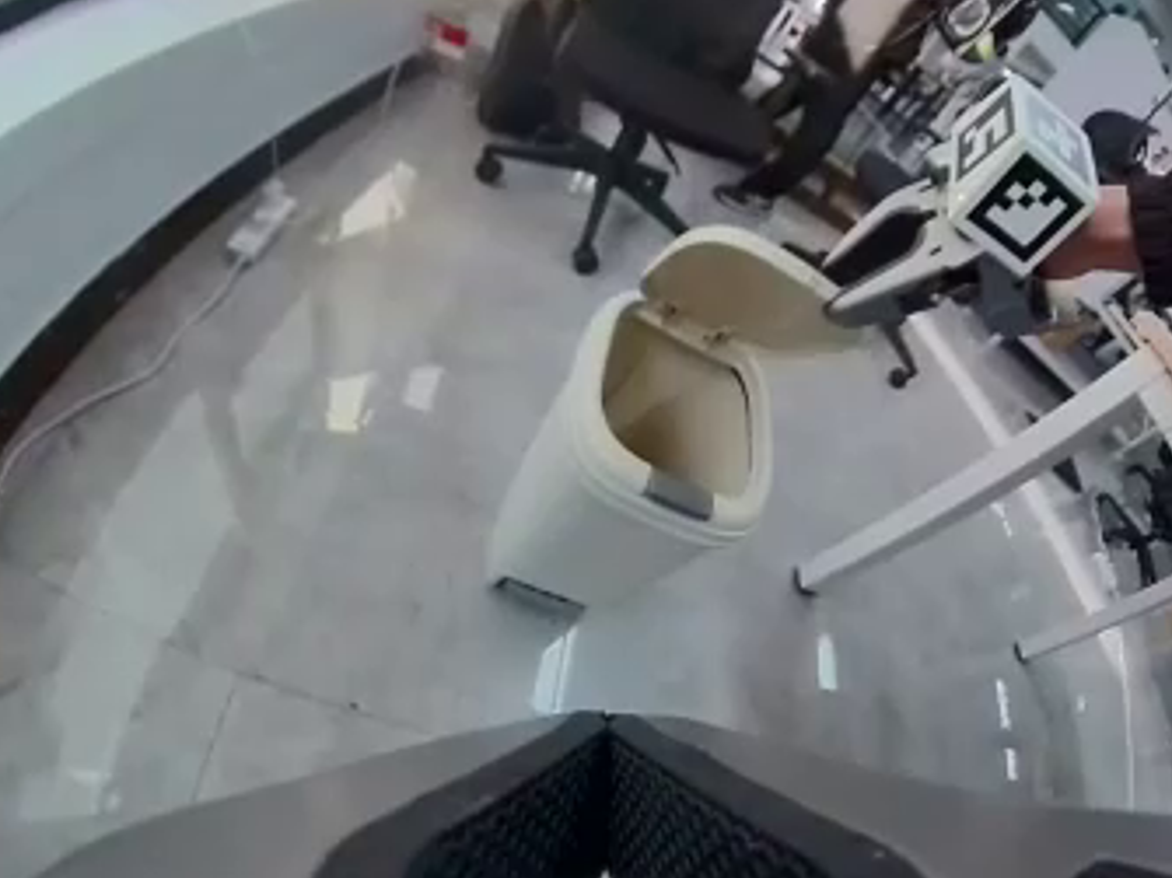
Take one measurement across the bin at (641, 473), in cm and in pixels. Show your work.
True span: about 22.4 cm
Edges: (568, 377), (768, 485)
Span in the image = sqrt((768 - 568)^2 + (485 - 377)^2) = 227 px
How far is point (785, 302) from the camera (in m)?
0.402
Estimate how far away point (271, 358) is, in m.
0.761
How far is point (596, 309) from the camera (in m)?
1.163
